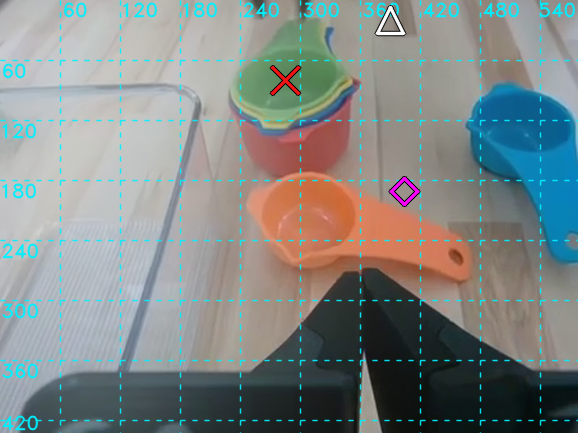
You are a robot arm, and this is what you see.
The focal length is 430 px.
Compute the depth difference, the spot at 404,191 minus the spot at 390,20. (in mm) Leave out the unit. -134
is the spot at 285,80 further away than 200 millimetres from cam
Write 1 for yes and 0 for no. 1
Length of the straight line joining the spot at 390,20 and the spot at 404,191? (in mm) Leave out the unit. 227
